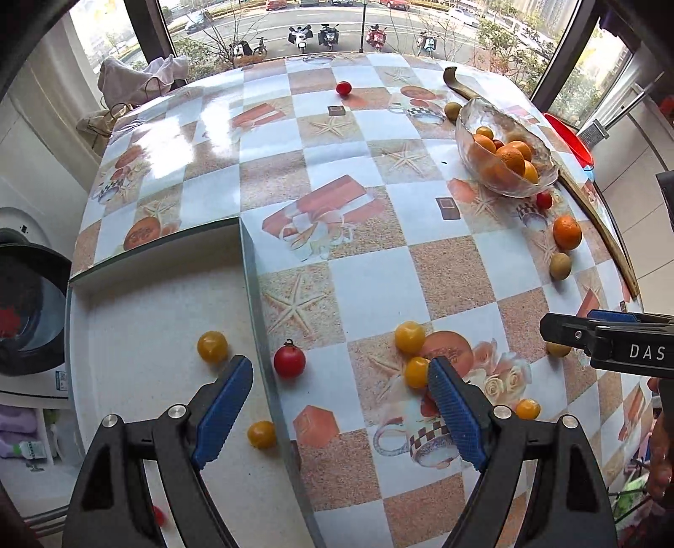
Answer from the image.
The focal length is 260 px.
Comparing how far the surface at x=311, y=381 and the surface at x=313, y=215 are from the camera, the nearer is the surface at x=311, y=381.
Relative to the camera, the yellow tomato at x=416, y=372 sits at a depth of 161 millimeters.
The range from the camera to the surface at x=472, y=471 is 150 millimeters.
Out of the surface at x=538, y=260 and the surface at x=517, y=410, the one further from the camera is the surface at x=538, y=260.
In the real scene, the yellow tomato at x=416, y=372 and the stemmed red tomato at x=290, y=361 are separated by 83 millimeters, point to point.
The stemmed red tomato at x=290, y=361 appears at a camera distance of 160 millimeters.
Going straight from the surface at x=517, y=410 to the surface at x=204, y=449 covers 217 millimeters.
